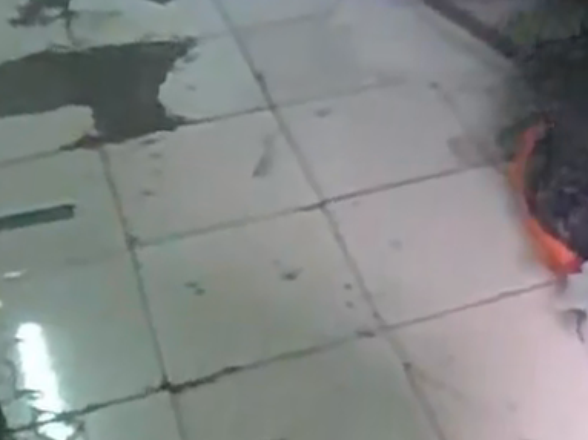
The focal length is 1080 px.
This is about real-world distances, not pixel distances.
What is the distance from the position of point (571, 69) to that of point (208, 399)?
0.66m

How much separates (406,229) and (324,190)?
0.15m

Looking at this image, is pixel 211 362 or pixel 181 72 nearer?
pixel 211 362

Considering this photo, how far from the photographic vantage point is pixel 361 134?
175.5 cm

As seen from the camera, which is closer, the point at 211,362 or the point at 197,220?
the point at 211,362

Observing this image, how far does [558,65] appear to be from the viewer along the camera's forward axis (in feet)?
5.02

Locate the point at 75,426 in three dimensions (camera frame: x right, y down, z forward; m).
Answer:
(-0.264, 0.256, 1.382)

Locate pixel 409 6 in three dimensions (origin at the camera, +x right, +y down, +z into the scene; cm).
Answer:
(21.7, -39.9, 201.0)

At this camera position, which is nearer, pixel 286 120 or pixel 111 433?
pixel 111 433

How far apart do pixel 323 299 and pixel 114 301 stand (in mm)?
316

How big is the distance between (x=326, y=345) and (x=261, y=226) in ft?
0.83

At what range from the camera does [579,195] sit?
1.30 metres

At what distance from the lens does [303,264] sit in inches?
62.16

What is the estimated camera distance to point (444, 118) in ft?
5.78

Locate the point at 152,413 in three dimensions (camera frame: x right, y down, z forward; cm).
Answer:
(-17.4, 24.5, 140.4)

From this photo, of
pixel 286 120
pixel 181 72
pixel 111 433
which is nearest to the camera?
pixel 111 433

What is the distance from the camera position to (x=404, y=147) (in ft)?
5.67

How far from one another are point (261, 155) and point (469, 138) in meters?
0.34

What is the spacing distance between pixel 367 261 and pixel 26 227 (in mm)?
541

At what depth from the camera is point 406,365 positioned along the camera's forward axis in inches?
55.61

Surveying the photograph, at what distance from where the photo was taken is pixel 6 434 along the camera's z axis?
4.462ft

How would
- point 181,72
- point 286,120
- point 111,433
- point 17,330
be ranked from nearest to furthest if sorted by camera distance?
point 111,433, point 17,330, point 286,120, point 181,72

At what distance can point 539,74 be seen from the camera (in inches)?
65.47
